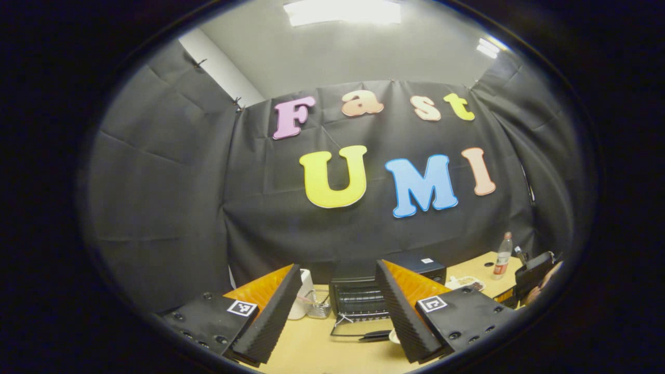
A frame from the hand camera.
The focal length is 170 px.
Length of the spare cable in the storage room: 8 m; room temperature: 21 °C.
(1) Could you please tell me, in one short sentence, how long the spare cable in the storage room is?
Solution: The spare cable in the storage room is 8 m long.
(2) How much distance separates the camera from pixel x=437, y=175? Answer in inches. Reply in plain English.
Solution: Estimated at 29.1 inches.
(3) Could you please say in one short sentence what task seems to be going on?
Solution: The open gripper seems to be approaching a dark rack on the table, though the exact task isn't clear.
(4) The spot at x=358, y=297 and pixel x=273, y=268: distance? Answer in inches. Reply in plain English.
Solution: Close to 19.5 inches.
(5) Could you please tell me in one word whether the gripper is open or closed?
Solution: Open
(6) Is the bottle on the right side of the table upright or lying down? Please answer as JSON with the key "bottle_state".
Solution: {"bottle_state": "upright"}
